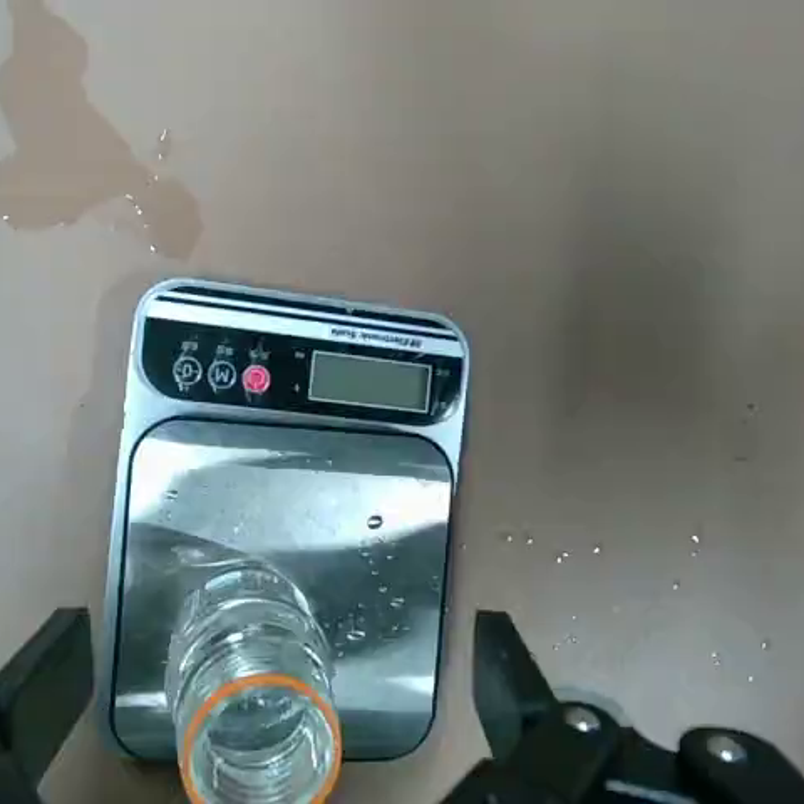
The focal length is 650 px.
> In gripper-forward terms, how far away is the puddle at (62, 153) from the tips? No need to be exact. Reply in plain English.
The puddle at (62, 153): 14 centimeters.
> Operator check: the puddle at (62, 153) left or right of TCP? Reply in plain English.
Hmm, left.
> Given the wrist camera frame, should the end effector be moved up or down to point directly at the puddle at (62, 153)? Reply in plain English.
Head up to aim at the puddle at (62, 153).
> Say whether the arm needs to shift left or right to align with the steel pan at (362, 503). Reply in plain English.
Right!
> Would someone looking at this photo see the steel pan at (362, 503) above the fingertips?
Yes.
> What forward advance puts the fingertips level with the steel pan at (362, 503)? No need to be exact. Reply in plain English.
12 centimeters along the approach axis.
